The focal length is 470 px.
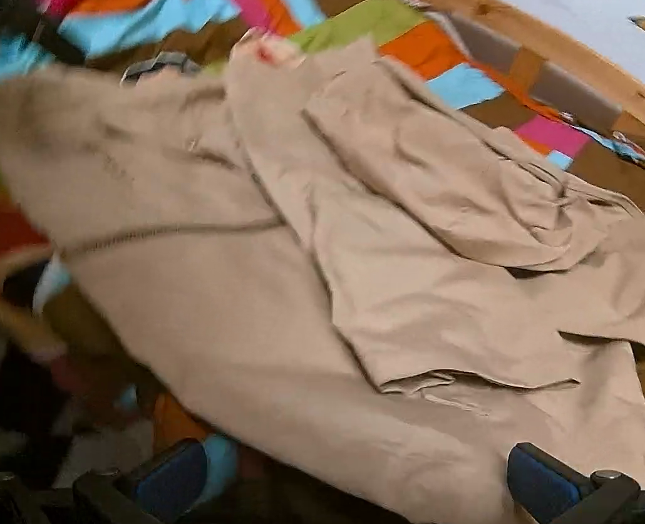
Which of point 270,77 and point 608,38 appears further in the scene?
point 608,38

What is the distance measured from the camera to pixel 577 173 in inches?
19.80

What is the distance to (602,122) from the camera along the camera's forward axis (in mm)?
617

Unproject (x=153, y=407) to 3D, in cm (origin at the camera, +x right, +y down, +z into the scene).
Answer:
(-7.9, 6.4, 19.5)

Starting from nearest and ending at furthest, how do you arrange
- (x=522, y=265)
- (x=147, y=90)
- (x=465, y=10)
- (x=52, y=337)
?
(x=52, y=337), (x=522, y=265), (x=147, y=90), (x=465, y=10)

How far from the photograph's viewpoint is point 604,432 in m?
0.210

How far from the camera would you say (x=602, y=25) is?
605mm

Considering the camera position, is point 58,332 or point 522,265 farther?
point 522,265

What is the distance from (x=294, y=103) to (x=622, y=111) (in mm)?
494

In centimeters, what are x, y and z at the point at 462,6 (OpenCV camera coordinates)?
(22.4, -44.7, 68.6)

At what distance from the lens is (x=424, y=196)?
37.9 cm

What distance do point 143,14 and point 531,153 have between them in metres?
0.464

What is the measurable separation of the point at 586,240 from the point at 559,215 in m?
0.037

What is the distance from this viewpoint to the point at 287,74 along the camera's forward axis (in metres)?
0.526

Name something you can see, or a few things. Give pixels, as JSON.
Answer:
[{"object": "drawstring", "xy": [163, 231]}]

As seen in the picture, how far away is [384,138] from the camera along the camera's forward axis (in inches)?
17.24

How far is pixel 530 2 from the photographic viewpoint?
0.668 metres

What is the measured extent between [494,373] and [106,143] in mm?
319
